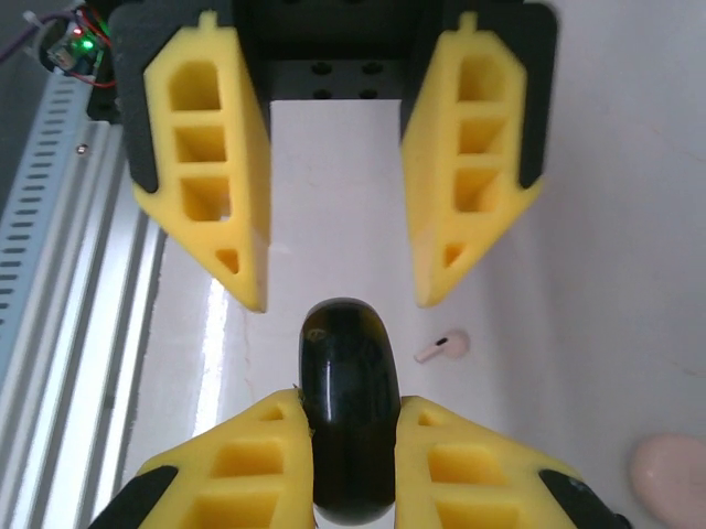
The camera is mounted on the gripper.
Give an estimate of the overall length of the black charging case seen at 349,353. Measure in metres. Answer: 0.04 metres.
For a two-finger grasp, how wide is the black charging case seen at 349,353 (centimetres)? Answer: 2 centimetres.
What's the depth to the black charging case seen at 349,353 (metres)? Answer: 0.08 metres.
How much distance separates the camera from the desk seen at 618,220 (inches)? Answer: 12 inches.
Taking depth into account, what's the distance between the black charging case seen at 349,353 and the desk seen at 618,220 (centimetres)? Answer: 30 centimetres.
